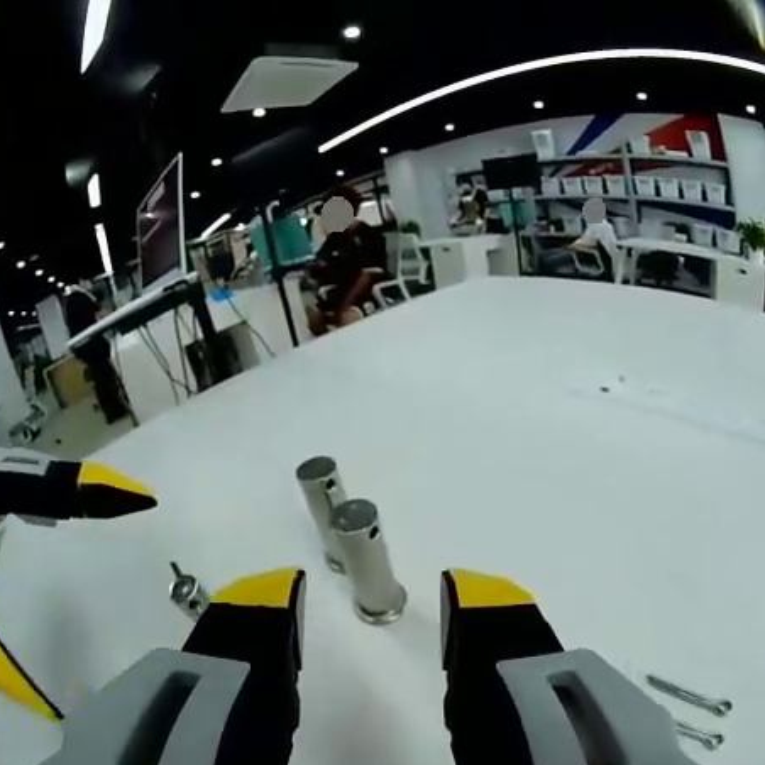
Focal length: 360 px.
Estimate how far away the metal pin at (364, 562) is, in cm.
13.6
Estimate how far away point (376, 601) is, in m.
0.14
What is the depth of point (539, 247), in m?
3.86
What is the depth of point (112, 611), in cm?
17.0
